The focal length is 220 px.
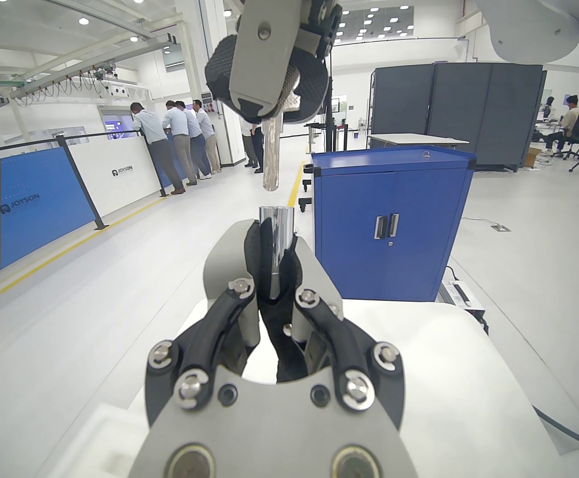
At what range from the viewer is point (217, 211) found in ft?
9.958

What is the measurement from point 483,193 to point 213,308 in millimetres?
3714

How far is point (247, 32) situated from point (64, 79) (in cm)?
704.8

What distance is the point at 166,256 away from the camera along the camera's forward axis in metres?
2.023

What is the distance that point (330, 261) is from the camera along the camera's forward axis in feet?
3.583

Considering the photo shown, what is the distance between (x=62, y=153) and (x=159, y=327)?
2627mm

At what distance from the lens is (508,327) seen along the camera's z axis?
101.3 cm

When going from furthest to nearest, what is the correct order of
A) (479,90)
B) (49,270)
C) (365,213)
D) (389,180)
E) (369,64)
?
(369,64), (479,90), (49,270), (365,213), (389,180)

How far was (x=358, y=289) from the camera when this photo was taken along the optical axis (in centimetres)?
114.9

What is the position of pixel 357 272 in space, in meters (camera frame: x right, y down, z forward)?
(0.406, 0.151, 1.096)

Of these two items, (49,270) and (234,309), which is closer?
(234,309)

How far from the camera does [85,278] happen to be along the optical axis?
71.87 inches

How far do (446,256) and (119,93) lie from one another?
6.998 meters

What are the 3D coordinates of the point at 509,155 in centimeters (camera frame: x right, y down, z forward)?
(388.7, -147.2, 330.2)

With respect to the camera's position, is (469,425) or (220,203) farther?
(220,203)

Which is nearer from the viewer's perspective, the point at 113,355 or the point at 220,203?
the point at 113,355

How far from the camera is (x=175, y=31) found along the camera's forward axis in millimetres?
4437

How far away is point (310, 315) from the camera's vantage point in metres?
0.080

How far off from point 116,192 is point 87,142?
0.722 m

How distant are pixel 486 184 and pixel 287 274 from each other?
163.36 inches

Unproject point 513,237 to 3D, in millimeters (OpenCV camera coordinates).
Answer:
(1999, -44, 1691)

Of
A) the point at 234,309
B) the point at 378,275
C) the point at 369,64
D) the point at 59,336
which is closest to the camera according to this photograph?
the point at 234,309

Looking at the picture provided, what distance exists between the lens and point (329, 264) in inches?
43.37
